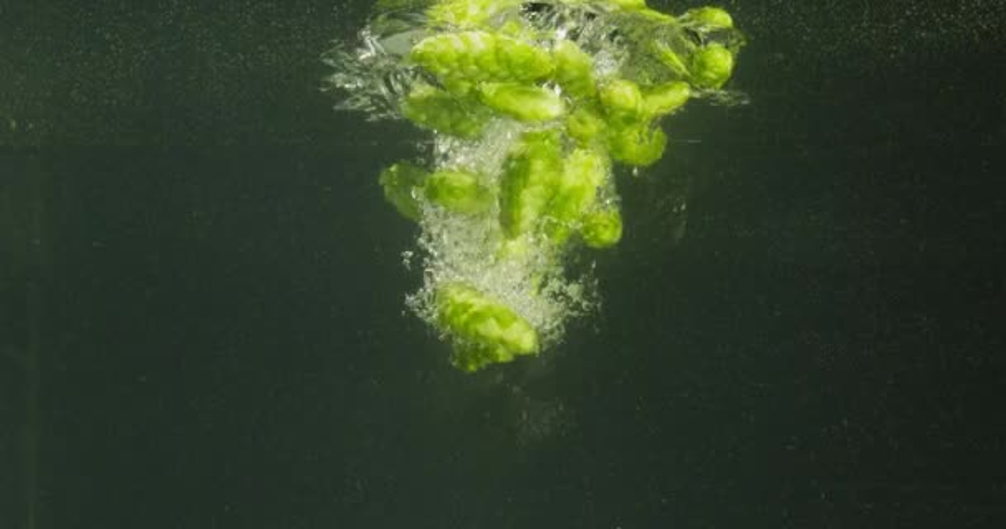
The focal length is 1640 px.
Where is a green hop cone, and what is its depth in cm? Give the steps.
Pixel: (480, 58)
Edges: (411, 53), (553, 63)
Size in the image = sqrt((553 - 411)^2 + (63 - 53)^2) = 142 px
Actual size: about 4.8 cm
Depth = focal length * actual size / size in the image = 1640 * 4.8 / 142 = 55.4 cm
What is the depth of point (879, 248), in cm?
61.6
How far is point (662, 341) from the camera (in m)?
0.614
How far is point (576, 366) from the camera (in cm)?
61.2
